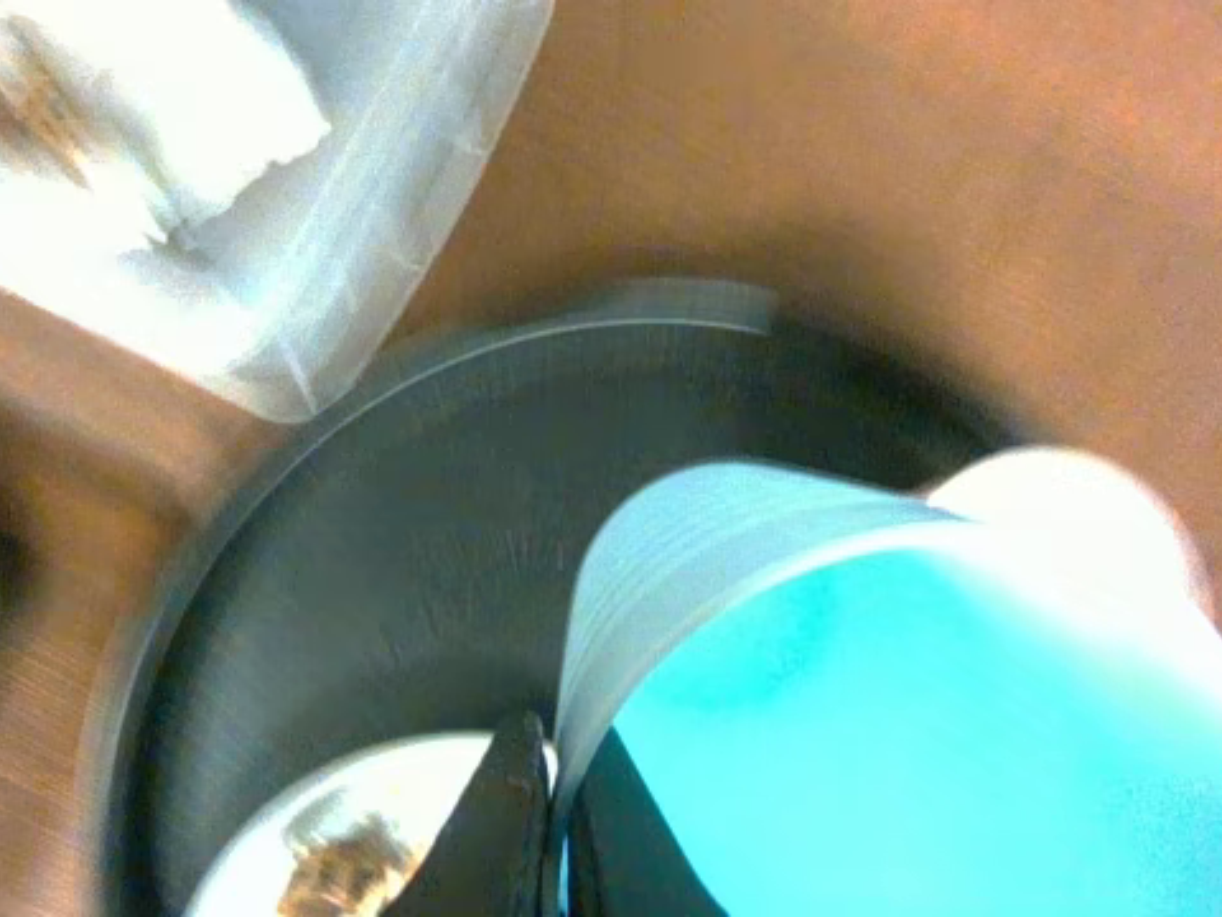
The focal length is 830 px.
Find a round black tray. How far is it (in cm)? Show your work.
Location: (362, 612)
Opposite edges: (111, 750), (816, 331)
Span in the image = sqrt((816 - 111)^2 + (750 - 331)^2) = 820 px
True span: about 27.2 cm
Depth = focal length * true span / span in the image = 830 * 27.2 / 820 = 27.5 cm
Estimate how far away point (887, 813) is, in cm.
16.1
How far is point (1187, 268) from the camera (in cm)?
30.4
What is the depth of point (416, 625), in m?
0.286
